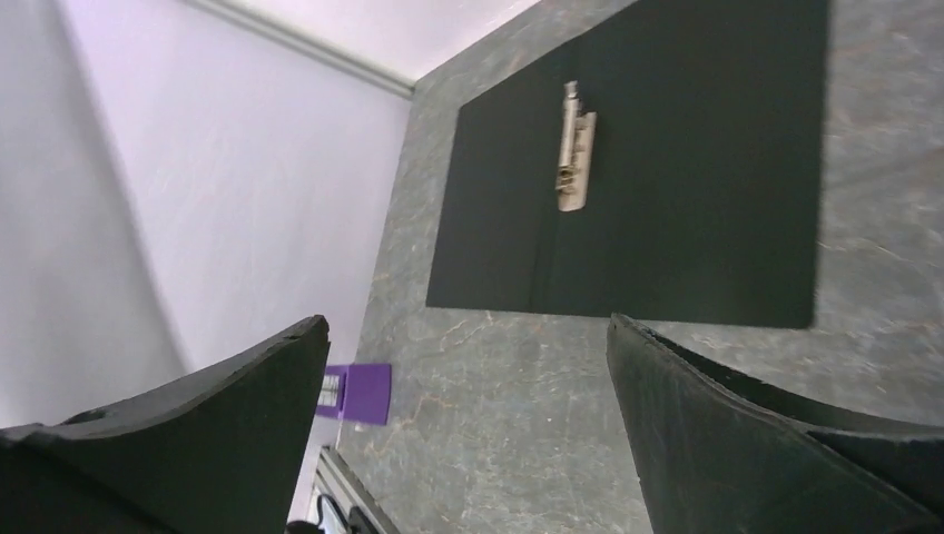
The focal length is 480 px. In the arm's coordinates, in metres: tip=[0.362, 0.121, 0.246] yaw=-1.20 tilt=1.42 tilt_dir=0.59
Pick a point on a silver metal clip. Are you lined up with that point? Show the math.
Silver metal clip: pixel (578, 122)
Going straight down, the gripper lands at: (807, 397)
Gap right in the image ≈ -0.134 m
Gap up in the image ≈ 0.291 m
Image right, in the arm's axes = (cos(yaw), sin(yaw)) = (cos(-1.20), sin(-1.20)) = (0.362, -0.932)
Image up, in the arm's axes = (-sin(yaw), cos(yaw)) = (0.932, 0.362)
Move = gap right · image right + gap up · image up = -0.134 · (0.362, -0.932) + 0.291 · (0.932, 0.362) = (0.223, 0.230) m
Goal = tip + move = (0.362, 0.121) + (0.223, 0.230) = (0.585, 0.351) m
Distance to move = √(0.223² + 0.230²) = 0.320 m
Lined up (within 0.02 m)? 0.320 ≥ 0.02, so no
